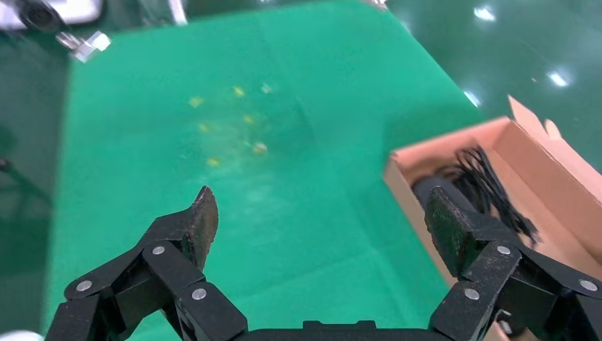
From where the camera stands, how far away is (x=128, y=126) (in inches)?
17.87

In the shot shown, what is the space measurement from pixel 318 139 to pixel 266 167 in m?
0.088

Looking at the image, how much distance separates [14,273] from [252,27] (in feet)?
3.667

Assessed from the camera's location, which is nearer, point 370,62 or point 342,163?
point 342,163

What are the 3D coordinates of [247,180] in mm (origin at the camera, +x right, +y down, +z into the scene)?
(-67, 13, 408)

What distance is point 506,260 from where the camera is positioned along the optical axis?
92mm

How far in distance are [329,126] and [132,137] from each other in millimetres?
277

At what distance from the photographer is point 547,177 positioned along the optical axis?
39.0 cm

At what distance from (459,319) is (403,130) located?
0.432 metres

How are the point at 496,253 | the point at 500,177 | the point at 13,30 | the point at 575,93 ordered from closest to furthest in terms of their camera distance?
the point at 496,253
the point at 500,177
the point at 575,93
the point at 13,30

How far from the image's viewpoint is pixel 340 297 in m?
0.327

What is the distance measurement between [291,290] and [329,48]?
1.445ft

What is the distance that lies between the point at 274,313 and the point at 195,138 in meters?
0.255

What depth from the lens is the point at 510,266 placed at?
0.090m

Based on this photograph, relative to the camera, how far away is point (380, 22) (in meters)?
0.659

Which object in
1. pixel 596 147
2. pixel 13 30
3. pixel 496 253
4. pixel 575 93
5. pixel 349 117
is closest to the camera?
pixel 496 253

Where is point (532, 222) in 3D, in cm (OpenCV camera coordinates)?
(27.9, 6.2, 38.6)

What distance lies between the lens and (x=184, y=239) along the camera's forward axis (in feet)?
0.352

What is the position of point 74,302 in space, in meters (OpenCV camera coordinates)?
(-0.057, 0.033, 0.079)

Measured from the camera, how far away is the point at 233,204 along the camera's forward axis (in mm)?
385

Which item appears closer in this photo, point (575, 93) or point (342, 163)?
point (342, 163)

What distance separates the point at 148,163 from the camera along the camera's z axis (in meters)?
0.416
